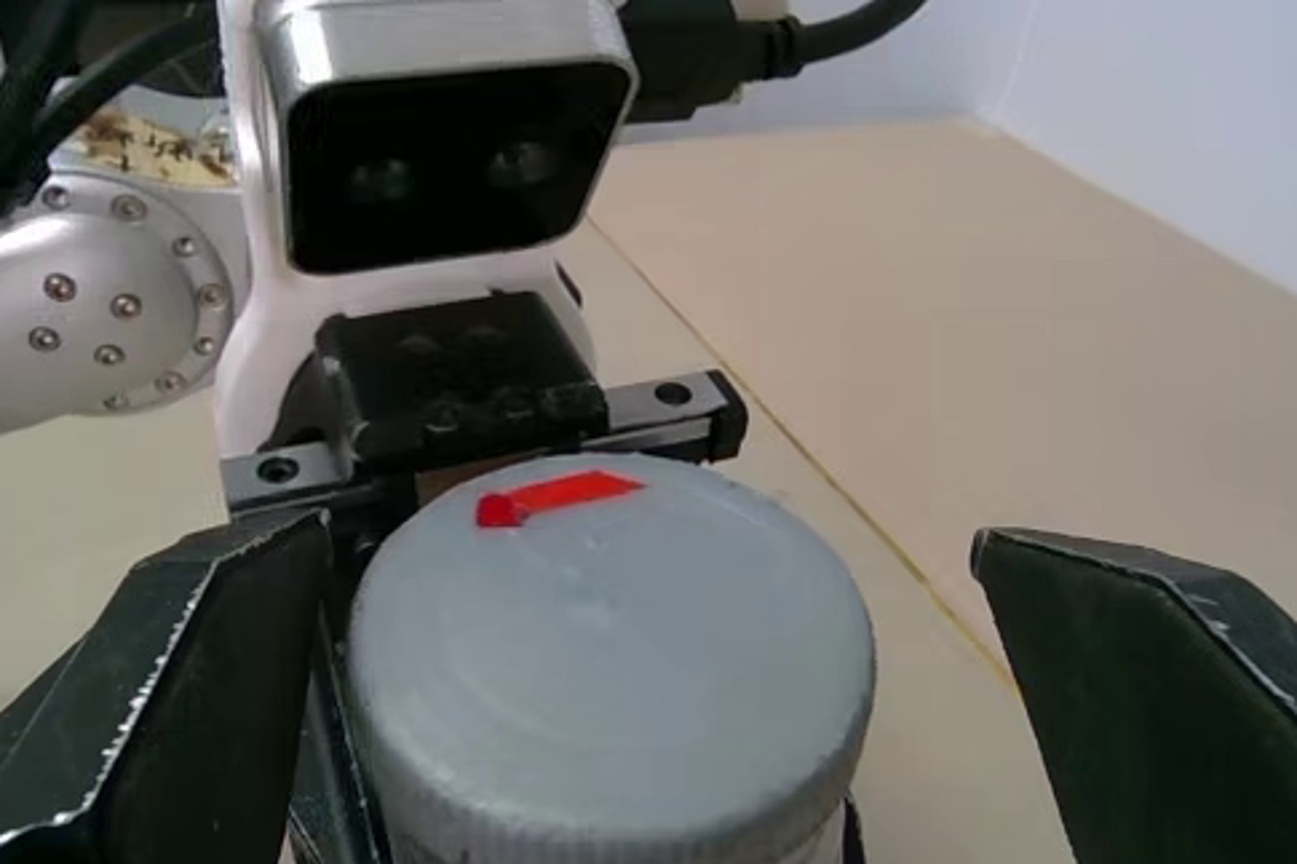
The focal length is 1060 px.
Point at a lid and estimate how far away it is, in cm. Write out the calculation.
Pixel: (616, 678)
Edge pixels: (351, 680), (873, 680)
Size in the image = 873 - 351 = 522 px
Real size ≈ 4.4 cm
Depth = focal length × real size / size in the image = 1060 × 4.4 / 522 = 8.9 cm
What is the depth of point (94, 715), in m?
0.06
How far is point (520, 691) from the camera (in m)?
0.09
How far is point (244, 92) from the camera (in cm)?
12.3
